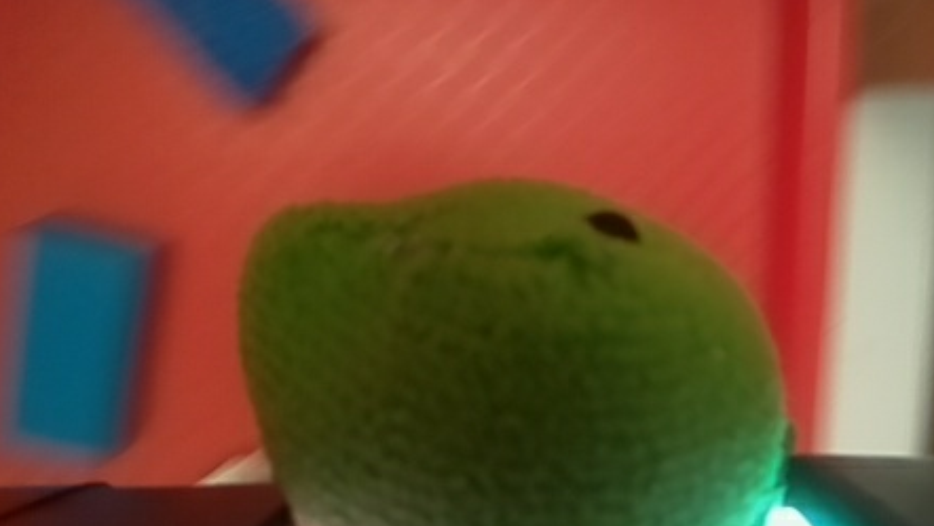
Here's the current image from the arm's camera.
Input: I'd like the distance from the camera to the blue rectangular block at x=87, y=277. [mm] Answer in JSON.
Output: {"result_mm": 169}
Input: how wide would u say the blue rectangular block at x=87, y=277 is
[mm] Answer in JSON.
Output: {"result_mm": 28}
